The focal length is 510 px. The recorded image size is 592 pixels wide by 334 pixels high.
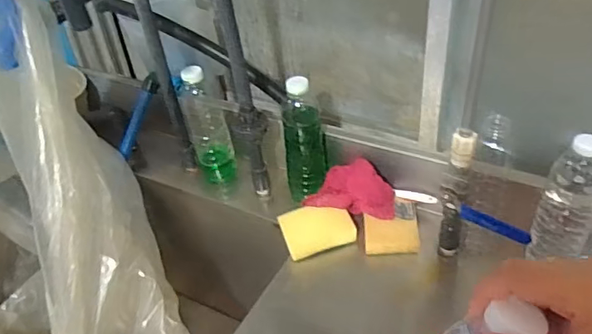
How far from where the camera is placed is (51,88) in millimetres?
550

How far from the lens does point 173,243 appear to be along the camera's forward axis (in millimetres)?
1034

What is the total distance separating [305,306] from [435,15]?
43.3 centimetres

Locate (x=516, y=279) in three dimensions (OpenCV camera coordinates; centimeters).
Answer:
(11.7, 6.0, 26.5)

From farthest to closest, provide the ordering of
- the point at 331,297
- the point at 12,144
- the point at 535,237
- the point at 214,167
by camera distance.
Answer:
the point at 214,167, the point at 331,297, the point at 535,237, the point at 12,144

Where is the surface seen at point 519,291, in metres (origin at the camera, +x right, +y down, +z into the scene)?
(0.118, 0.066, 0.265)

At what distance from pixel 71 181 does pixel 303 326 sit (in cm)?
34.3

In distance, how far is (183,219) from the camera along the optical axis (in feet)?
3.265

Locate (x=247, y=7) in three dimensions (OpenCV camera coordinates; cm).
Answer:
(-8.3, -27.8, 88.8)

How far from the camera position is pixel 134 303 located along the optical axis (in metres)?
0.685

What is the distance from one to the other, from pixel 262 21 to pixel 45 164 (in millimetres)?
482

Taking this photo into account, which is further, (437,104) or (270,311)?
(437,104)

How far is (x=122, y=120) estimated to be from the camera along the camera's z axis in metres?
0.932

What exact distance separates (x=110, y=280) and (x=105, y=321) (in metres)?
0.051

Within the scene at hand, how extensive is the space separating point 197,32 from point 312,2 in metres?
0.192

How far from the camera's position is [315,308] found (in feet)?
2.290

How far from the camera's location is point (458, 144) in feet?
1.897

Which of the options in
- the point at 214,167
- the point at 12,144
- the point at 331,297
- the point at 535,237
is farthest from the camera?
the point at 214,167

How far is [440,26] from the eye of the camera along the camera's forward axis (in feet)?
2.232

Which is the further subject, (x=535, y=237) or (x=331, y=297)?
(x=331, y=297)

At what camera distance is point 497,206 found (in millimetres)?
669

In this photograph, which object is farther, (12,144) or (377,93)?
(377,93)

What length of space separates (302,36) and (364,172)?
0.289 meters
